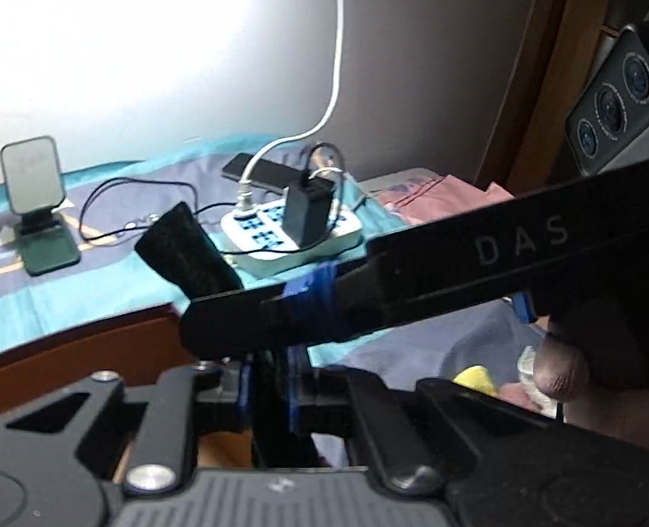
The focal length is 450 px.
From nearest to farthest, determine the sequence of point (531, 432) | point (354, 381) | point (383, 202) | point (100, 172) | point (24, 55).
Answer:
point (531, 432) < point (354, 381) < point (24, 55) < point (100, 172) < point (383, 202)

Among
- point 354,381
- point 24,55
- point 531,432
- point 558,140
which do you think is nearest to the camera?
point 531,432

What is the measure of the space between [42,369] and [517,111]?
1.539m

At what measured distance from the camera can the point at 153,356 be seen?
0.312m

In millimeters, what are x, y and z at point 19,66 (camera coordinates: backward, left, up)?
(-413, 368, 237)

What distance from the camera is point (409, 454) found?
6.7 centimetres

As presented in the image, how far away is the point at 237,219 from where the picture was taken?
520 mm

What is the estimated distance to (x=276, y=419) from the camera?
12.7cm

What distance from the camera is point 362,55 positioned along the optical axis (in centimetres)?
82.2

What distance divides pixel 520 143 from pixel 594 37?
1.633ft

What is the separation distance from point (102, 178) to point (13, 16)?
26.1 cm

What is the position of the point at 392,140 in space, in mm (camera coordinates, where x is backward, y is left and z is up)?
(-1059, -169, 296)

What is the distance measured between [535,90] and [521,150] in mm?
235

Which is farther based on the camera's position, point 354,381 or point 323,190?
point 323,190

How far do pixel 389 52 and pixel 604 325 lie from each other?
87.6 cm

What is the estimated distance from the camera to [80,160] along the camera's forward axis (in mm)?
554

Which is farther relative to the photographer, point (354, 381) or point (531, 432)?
point (354, 381)

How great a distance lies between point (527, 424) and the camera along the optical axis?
0.075 meters

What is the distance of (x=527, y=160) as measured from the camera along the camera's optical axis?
151.5 centimetres

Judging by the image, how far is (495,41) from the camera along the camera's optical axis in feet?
3.754

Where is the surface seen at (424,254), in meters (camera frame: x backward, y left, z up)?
(-0.094, -0.021, 0.002)

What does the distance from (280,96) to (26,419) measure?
746 mm

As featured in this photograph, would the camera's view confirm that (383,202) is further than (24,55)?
Yes
